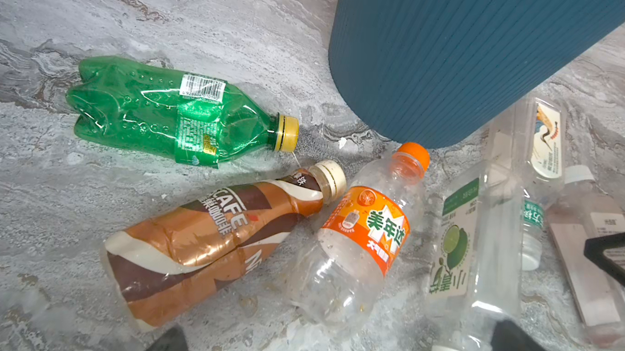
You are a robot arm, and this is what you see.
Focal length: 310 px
**Is the crushed green bottle at (184,116) closer to the image's right edge than to its left edge?
[1] yes [2] no**
[2] no

**Which side edge of the image is the crushed green bottle at (184,116) not close to, right or left?
[1] left [2] right**
[2] right

**Which direction, as seen by the camera, would carry the brown bottle at (184,252) away from the orange-label bottle at (368,218) rather than toward it: left or right?
[1] left [2] right**
[1] left

**Measuring horizontal pixel position from the image's left edge, is the brown bottle at (184,252) farther from that edge than the orange-label bottle at (368,218)?
[1] yes [2] no**
[2] no

